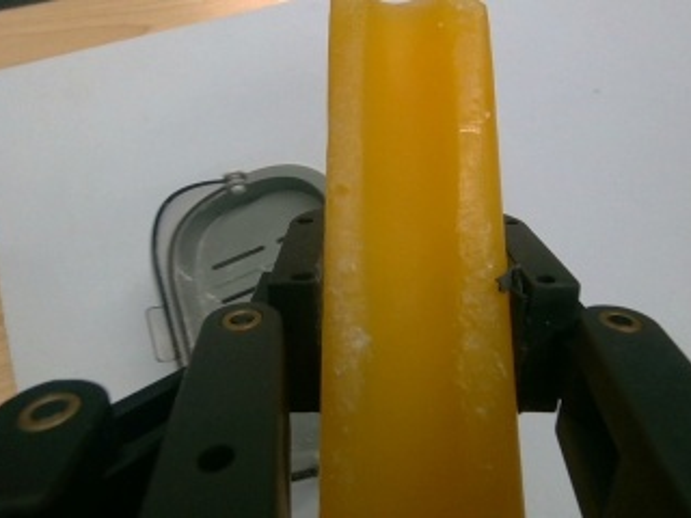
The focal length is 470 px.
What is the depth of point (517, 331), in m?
0.082
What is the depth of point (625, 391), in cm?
6.0
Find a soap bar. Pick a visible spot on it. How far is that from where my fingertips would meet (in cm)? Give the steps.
Where the fingertips would meet: at (394, 238), depth ~ 10.8 cm
Soap bar: at (419, 450), depth ~ 7.4 cm
Ahead = object depth - fingertip depth = 7.4 - 10.8 = -3.4 cm
Right of the fingertips ~ 0.3 cm
Down from the fingertips ~ 3.5 cm
Straight-line distance = sqrt(ahead**2 + right**2 + down**2) = sqrt((-3.4)**2 + 0.3**2 + 3.5**2) = 4.9 cm
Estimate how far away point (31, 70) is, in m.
0.258
